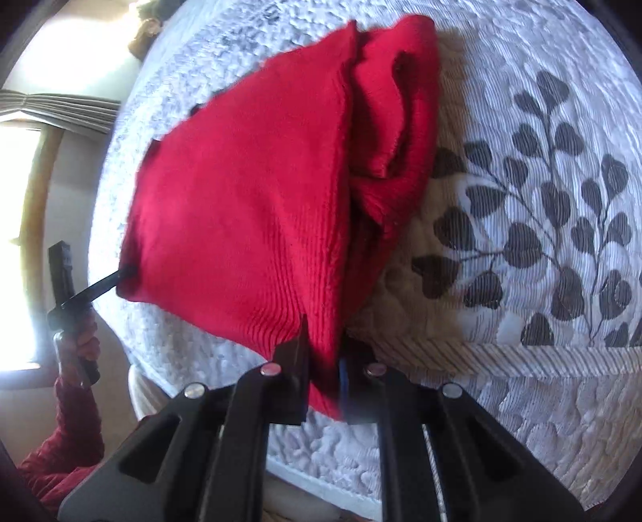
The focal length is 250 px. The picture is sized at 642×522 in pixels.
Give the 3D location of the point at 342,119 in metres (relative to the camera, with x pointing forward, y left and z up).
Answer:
(0.116, -0.011, 0.078)

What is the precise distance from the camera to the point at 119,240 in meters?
0.422

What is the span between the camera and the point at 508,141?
3.78 inches

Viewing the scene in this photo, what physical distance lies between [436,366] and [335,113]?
0.510 feet

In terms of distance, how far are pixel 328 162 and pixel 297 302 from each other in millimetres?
81

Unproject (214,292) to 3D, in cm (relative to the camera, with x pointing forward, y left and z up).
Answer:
(19.8, 9.3, -2.4)

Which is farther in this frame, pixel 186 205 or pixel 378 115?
pixel 186 205

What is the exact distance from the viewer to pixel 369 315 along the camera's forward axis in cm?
14.6

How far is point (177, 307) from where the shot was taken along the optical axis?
237mm

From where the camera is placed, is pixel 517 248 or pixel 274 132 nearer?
pixel 517 248

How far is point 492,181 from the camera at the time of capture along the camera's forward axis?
0.104 meters

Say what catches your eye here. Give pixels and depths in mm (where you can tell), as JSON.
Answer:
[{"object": "bedspread", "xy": [542, 161]}, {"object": "curtain", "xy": [48, 109]}, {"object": "garment", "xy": [249, 209], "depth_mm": 174}]

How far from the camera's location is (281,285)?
154 millimetres

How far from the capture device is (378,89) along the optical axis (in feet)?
0.351

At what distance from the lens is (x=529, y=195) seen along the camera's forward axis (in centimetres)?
9.4

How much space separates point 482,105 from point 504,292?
0.110 metres

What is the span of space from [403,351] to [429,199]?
89 mm

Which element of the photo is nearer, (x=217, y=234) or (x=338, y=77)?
(x=338, y=77)
